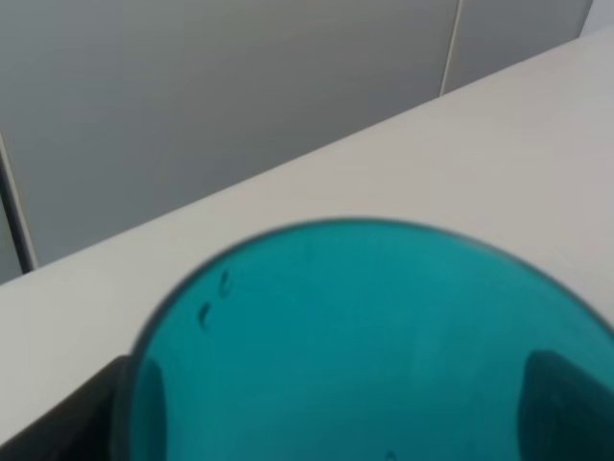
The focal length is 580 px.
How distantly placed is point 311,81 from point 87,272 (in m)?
0.281

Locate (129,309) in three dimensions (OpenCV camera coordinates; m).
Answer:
(-0.064, 0.030, 0.213)

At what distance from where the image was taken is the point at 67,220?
38.3cm

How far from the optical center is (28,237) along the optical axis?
0.371 m

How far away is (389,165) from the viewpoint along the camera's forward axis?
0.317 m

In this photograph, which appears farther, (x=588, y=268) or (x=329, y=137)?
(x=329, y=137)

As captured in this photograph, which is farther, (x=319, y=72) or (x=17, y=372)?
(x=319, y=72)

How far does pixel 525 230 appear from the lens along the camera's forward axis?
0.273 metres

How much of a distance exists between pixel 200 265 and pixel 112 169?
0.180m

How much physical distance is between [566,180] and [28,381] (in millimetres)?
267

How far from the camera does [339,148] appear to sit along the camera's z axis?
1.075 feet

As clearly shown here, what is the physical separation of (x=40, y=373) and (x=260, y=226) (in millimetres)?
108

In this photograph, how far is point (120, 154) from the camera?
1.257 feet

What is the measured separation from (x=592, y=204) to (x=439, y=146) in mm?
86

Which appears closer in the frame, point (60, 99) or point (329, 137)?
point (60, 99)

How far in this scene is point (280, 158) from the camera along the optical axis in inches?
18.91

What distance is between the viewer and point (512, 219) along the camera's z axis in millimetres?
279

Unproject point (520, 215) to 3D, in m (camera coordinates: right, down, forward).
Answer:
(0.103, -0.005, 0.283)

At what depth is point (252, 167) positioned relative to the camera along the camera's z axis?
466 mm

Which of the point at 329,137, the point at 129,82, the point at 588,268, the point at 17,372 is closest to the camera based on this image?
the point at 17,372

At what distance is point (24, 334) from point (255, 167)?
0.942ft

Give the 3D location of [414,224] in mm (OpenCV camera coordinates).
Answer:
(51, -1, 272)

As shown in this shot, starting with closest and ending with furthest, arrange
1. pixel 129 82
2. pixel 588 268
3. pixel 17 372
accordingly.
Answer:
pixel 17 372 → pixel 588 268 → pixel 129 82
